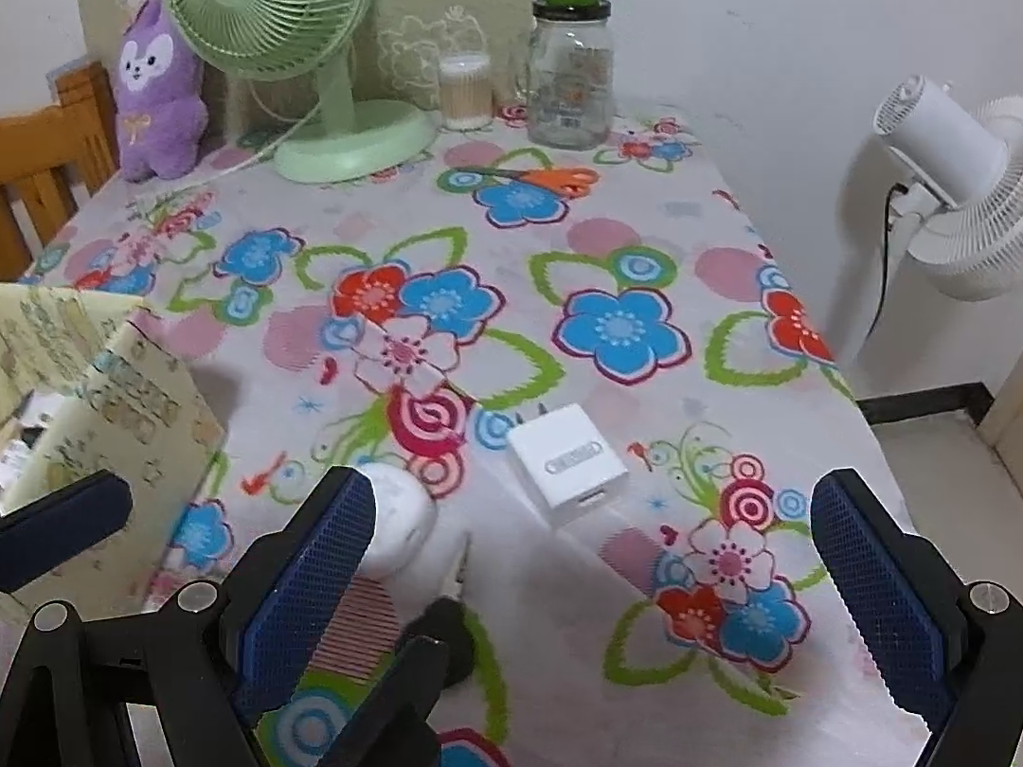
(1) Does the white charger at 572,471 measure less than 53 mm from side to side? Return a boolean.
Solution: True
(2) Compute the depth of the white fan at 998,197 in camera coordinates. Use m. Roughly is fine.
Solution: 0.53 m
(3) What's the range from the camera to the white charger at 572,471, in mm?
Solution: 242 mm
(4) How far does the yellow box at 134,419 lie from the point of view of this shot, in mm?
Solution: 194 mm
